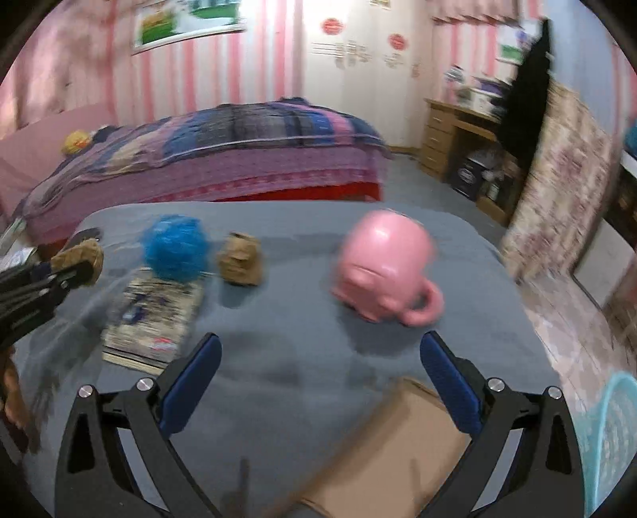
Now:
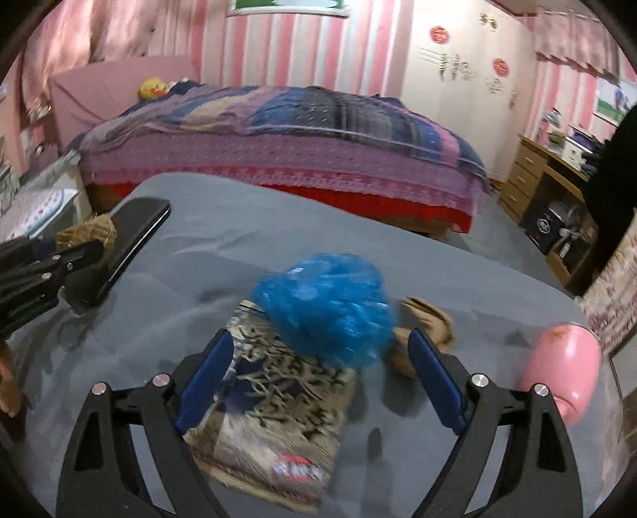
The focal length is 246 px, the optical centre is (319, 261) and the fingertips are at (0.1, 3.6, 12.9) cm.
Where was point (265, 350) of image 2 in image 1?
[151, 286]
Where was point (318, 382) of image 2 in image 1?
[176, 294]
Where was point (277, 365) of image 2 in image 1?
[155, 291]
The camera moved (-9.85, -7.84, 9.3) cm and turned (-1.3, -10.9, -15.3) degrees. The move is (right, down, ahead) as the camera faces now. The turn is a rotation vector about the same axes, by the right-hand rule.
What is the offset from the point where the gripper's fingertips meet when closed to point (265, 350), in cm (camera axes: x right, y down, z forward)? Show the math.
In image 1: (151, 286)
Lens distortion: too large to triangulate
Depth by eye ≈ 14.7 cm
Right of the camera ≈ -3.4 cm
Down from the camera ≈ 5.6 cm
From the fingertips = (right, down, depth) − fingertips = (-3.4, 5.6, 14.7) − (0.1, 3.6, 12.9) = (-3.5, 2.0, 1.8) cm
Is that point where the fingertips would close? no
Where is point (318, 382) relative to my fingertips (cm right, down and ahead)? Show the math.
In image 1: (176, 294)
Lens distortion: too large to triangulate
Depth by eye ≈ 13.5 cm
Right of the camera ≈ -0.1 cm
Down from the camera ≈ 7.2 cm
From the fingertips = (right, down, depth) − fingertips = (-0.1, 7.2, 13.5) − (0.1, 3.6, 12.9) = (-0.2, 3.6, 0.6) cm
Is that point where the fingertips would close? no
